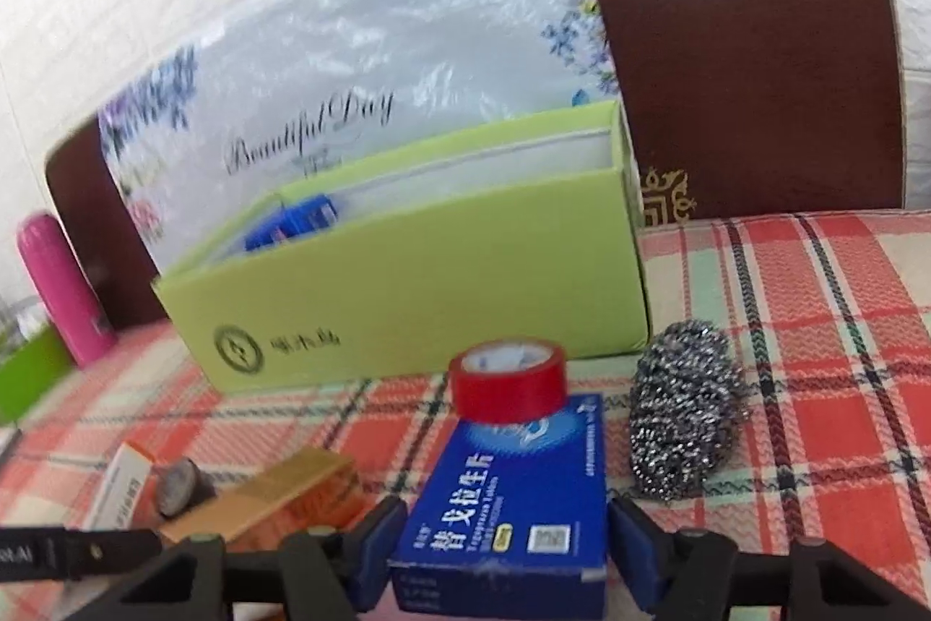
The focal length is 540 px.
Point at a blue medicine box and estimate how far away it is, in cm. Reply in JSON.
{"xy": [504, 536], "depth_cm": 11.6}
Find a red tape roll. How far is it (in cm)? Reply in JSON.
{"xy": [508, 379], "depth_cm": 15.7}
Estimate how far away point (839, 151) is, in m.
0.298
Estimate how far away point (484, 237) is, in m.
0.219
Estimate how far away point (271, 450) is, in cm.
26.2
